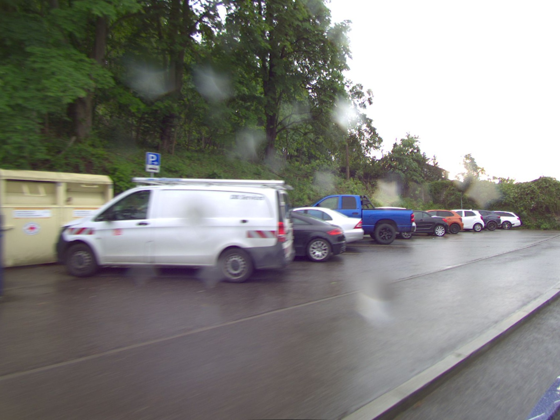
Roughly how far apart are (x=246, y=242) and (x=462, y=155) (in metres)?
32.7

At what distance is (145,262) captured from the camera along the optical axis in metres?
6.96

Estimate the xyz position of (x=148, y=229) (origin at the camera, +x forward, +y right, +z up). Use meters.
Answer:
(6.92, -2.57, -0.37)

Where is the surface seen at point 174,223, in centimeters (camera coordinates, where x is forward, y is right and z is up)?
(689, -207, -26)

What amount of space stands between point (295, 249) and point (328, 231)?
1470 mm

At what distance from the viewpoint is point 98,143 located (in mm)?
16432

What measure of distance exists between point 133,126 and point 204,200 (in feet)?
44.6

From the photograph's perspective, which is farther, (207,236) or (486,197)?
(486,197)

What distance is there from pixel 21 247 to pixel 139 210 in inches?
127

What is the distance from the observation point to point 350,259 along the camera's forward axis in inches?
380

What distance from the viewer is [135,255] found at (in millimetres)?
6972

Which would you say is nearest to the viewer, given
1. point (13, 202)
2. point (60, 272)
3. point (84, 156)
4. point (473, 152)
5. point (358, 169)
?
point (60, 272)

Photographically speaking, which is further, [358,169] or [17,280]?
[358,169]

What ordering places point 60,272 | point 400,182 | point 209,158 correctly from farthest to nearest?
point 400,182 > point 209,158 > point 60,272

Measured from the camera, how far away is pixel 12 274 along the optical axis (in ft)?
25.3

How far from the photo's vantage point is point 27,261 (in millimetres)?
8119

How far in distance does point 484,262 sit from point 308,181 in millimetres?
15911

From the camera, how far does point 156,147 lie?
1971 centimetres

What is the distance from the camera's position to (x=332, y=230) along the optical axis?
9.26m

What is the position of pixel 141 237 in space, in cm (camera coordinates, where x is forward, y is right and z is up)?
(694, -273, -51)

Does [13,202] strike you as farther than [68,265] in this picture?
Yes

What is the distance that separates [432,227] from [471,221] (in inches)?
264

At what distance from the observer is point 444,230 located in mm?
18563
